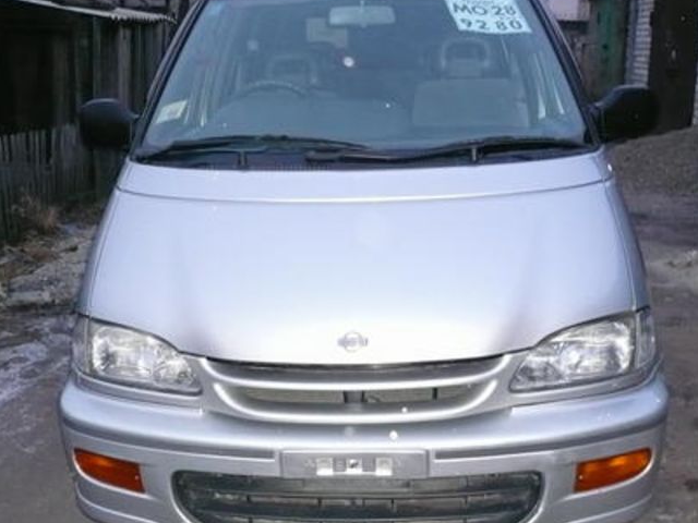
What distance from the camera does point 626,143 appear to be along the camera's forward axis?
508 inches

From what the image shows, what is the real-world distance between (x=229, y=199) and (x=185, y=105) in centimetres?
90

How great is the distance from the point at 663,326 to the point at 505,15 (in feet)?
8.27

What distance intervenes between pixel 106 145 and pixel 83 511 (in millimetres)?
1743

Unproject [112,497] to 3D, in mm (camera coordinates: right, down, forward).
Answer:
(-676, 676, 2576)

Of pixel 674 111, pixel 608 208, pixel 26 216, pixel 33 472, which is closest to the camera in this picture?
pixel 608 208

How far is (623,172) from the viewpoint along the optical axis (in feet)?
37.0

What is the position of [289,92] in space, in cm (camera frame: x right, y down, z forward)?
(-24, -67, 358)

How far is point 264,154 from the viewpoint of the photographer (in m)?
3.22

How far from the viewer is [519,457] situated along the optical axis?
2.37 metres

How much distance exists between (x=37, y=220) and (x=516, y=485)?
6337mm

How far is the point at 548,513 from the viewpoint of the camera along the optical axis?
245 centimetres

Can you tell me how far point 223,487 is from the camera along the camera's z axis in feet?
8.12

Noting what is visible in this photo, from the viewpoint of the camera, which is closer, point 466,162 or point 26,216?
point 466,162

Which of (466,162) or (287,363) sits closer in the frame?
(287,363)

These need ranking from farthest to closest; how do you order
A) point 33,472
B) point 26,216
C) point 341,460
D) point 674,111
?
1. point 674,111
2. point 26,216
3. point 33,472
4. point 341,460

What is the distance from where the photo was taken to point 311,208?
2810 mm

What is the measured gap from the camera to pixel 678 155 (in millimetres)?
10919

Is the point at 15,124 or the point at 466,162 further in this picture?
the point at 15,124

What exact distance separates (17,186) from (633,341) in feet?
21.0

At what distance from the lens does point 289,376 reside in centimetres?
240

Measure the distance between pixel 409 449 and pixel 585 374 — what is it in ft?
1.84

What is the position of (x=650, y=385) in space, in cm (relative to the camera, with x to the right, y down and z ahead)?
(87, 36, 262)
